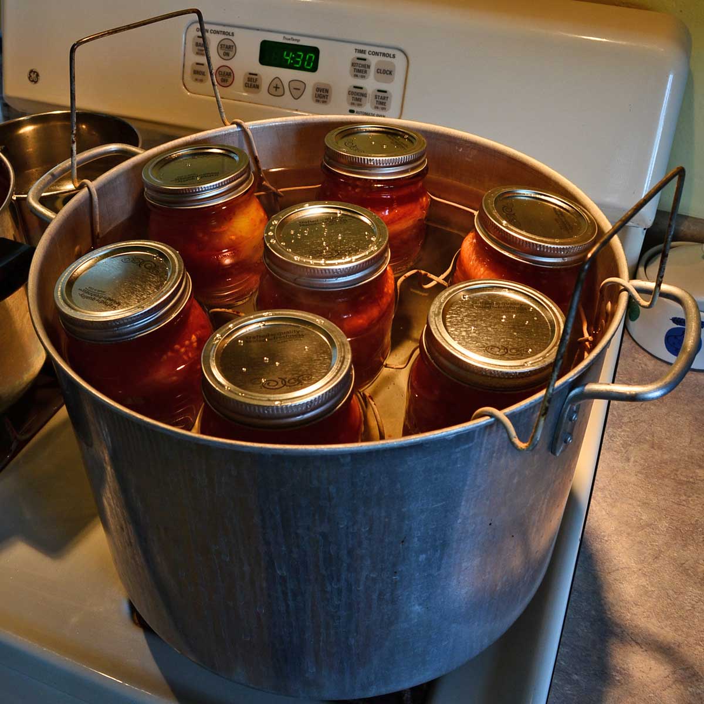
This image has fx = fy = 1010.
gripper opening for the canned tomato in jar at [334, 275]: 95 millimeters
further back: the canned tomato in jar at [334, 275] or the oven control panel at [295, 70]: the oven control panel
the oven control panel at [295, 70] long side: 203 millimeters
